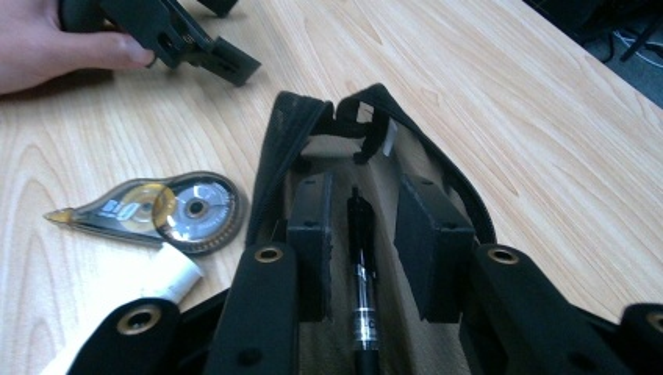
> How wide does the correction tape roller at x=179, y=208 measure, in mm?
The physical width of the correction tape roller at x=179, y=208 comes out to 39 millimetres.
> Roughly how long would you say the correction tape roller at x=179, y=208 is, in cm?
At full length, the correction tape roller at x=179, y=208 measures close to 10.4 centimetres.
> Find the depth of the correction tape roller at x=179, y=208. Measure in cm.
The correction tape roller at x=179, y=208 appears at a camera distance of 19.0 centimetres.
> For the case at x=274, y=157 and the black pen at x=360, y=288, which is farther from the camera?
For the case at x=274, y=157 versus the black pen at x=360, y=288, the deeper object is the black pen.
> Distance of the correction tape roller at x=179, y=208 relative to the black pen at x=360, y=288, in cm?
The correction tape roller at x=179, y=208 lies at a distance from the black pen at x=360, y=288 of about 11.0 centimetres.
